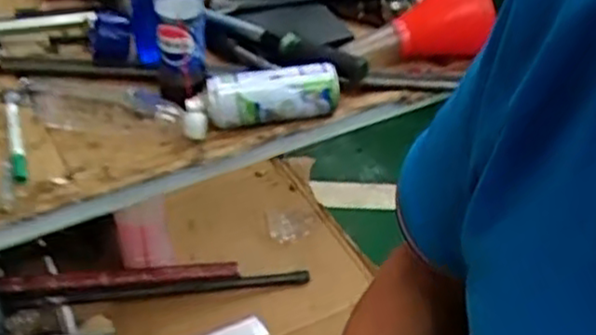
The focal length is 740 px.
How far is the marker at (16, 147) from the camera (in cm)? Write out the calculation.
Edges: (10, 101), (21, 182)
Physical size across the line of sight ≈ 9.9 cm
Size in the image = √((21 - 10)² + (182 - 101)²) = 82 px
Distance = focal length · physical size / size in the image = 740 · 9.9 / 82 = 89.3 cm
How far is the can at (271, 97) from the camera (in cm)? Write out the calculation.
Edges: (183, 113), (339, 83)
Physical size across the line of sight ≈ 19.7 cm
Size in the image = √((339 - 183)² + (113 - 83)²) = 159 px
Distance = focal length · physical size / size in the image = 740 · 19.7 / 159 = 91.7 cm
